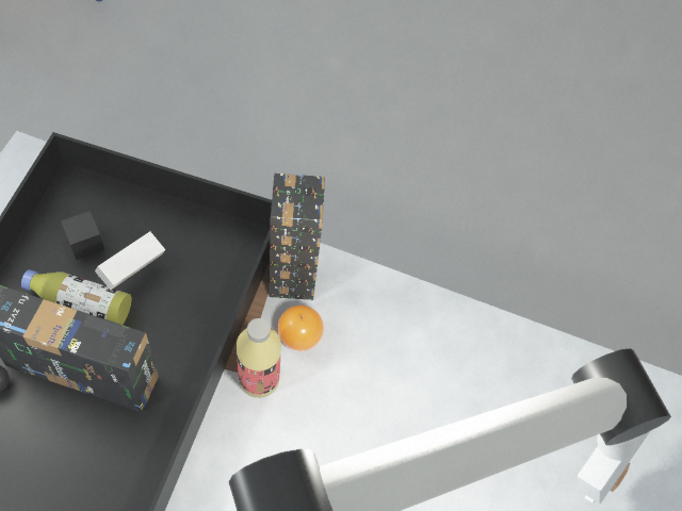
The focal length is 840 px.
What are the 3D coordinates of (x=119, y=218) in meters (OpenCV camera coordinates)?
(-0.363, -0.060, 1.371)

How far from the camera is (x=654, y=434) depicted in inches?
49.75

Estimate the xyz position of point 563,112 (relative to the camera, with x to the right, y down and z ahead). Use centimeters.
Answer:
(71.8, -46.3, 274.1)

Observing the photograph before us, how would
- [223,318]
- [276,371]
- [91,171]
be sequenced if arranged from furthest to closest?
[91,171] > [223,318] > [276,371]

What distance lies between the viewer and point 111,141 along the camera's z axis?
2542 millimetres

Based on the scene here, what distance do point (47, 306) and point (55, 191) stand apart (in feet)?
1.106

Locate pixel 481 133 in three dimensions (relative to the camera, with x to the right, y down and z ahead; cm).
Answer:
(44.2, -38.5, 267.0)

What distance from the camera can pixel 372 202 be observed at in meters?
2.505

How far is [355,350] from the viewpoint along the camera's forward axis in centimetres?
129.1

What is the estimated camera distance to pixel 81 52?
270.7cm

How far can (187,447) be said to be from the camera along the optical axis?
1163 mm

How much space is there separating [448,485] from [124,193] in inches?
33.88

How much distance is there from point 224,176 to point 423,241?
24.55 inches

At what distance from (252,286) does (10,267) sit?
0.389m

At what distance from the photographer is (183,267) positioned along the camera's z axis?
1.335 metres

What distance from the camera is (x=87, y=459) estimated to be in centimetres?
117.2

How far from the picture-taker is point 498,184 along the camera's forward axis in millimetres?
2576

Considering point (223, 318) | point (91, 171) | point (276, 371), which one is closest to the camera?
point (276, 371)

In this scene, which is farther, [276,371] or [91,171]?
[91,171]

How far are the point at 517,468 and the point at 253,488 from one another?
2.207 ft

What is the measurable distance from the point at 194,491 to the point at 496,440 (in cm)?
55.0
